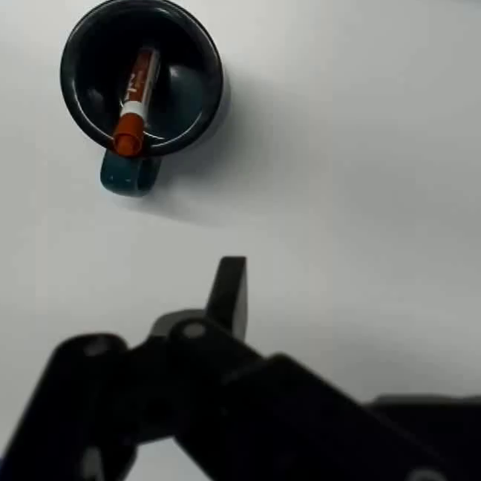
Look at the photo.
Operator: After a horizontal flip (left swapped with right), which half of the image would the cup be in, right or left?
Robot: right
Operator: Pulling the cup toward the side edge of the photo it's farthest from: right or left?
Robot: right
